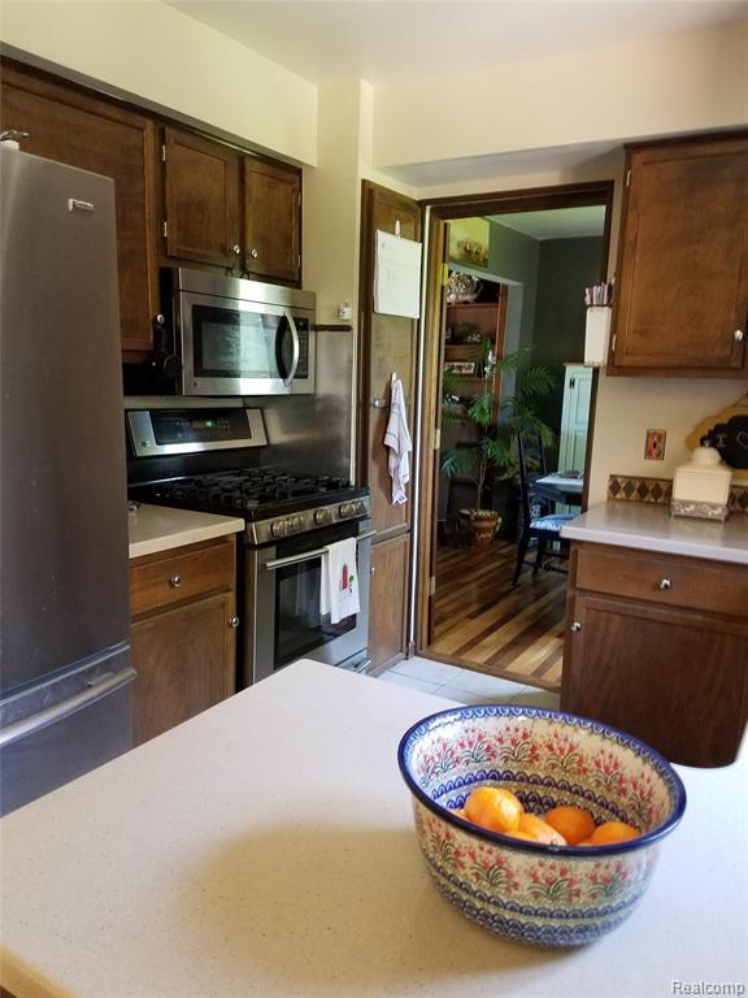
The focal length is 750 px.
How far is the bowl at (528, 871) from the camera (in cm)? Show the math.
Opposite edges: (412, 810), (685, 810)
Real size ≈ 27.8 cm
Size in pixels = 685 - 412 = 273 px
Distance = focal length × real size / size in pixels = 750 × 27.8 / 273 = 76.4 cm
